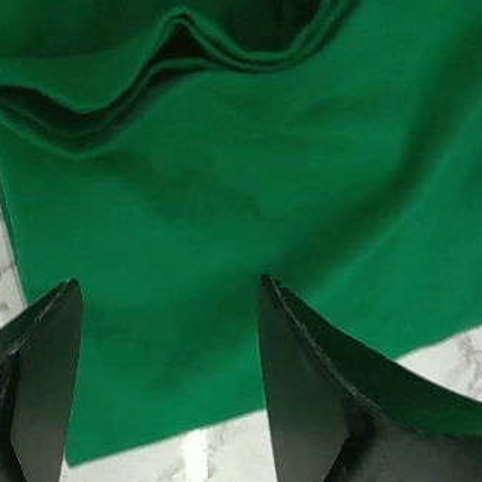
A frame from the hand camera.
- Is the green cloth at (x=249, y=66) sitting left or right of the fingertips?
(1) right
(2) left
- (1)
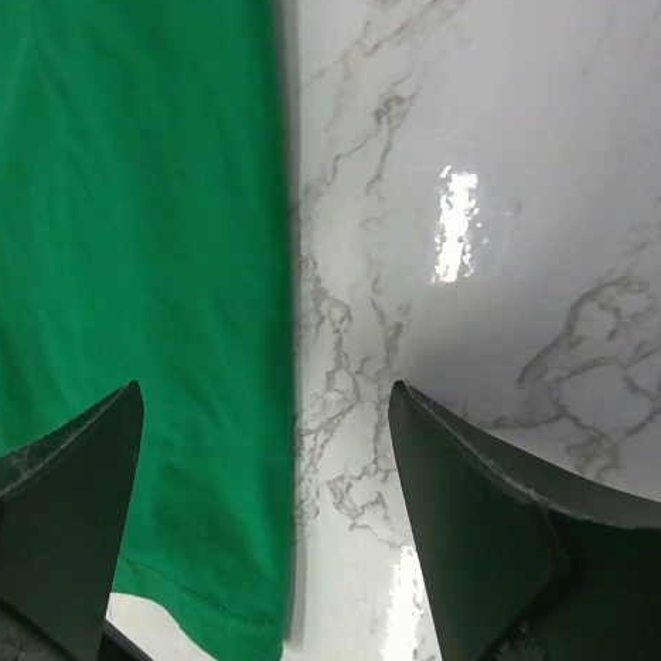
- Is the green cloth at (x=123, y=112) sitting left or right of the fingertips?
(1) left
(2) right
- (1)
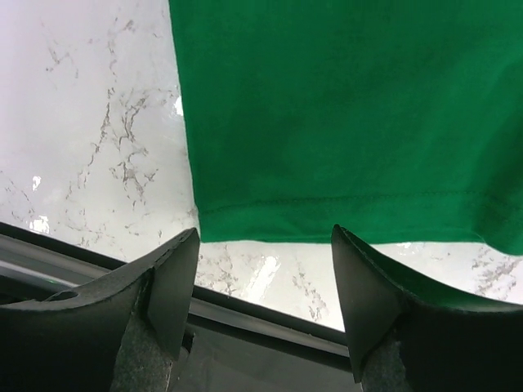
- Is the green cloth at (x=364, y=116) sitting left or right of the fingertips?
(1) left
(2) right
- (2)
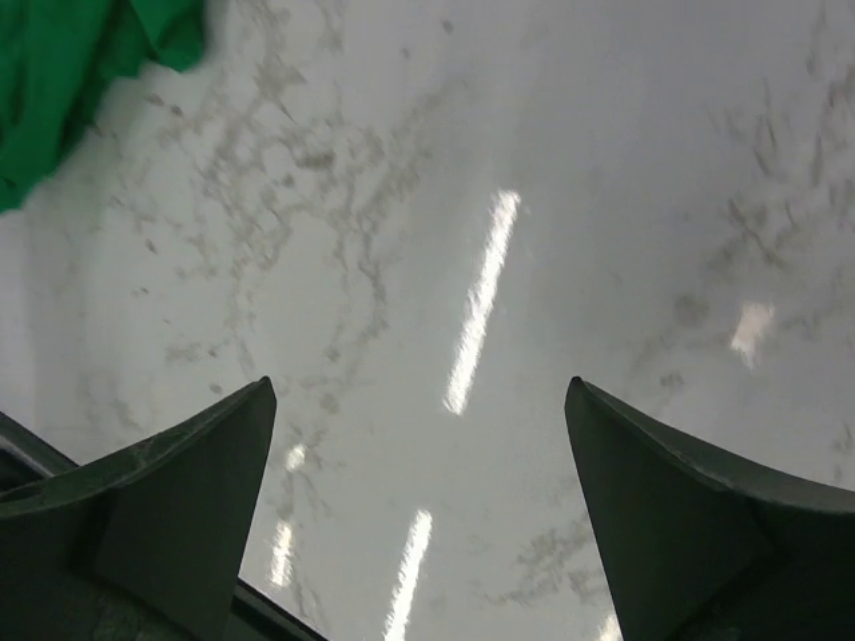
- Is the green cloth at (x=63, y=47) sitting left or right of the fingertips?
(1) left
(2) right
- (1)
